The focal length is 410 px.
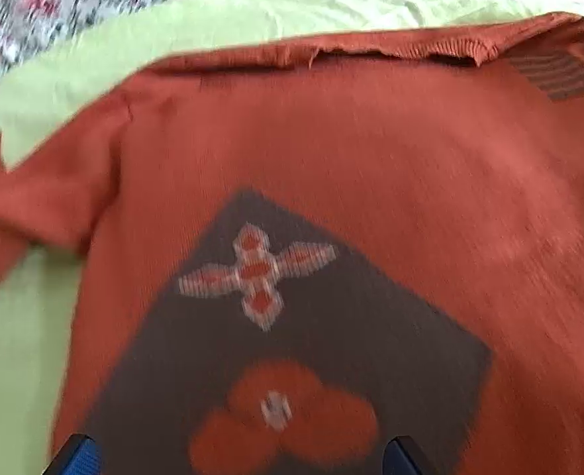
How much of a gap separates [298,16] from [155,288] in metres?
0.337

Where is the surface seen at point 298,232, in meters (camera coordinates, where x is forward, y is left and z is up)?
(0.221, -0.003, 0.003)

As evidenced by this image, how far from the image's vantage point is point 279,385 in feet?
0.541

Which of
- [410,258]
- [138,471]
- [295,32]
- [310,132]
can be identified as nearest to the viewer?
[138,471]

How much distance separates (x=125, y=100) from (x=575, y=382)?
1.191 ft

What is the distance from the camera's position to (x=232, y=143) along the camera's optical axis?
277mm

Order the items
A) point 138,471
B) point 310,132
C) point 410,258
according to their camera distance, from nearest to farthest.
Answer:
point 138,471 → point 410,258 → point 310,132

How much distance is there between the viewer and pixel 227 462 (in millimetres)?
143

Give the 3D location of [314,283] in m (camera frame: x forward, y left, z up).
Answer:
(0.199, -0.011, -0.022)

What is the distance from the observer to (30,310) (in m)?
0.216

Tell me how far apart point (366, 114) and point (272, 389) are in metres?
0.204

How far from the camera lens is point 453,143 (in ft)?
0.835

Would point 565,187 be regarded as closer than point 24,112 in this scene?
Yes

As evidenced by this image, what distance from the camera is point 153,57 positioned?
0.388m

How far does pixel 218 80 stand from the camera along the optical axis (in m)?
0.329

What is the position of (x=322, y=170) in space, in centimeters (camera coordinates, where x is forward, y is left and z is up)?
(25.1, -1.9, 4.2)

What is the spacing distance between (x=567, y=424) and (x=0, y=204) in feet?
1.131

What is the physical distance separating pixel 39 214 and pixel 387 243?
217 millimetres

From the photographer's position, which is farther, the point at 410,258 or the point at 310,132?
the point at 310,132

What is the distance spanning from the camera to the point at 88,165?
0.266 m

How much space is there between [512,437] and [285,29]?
39.2cm

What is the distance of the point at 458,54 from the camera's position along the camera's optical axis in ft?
1.071

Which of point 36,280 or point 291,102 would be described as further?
point 291,102
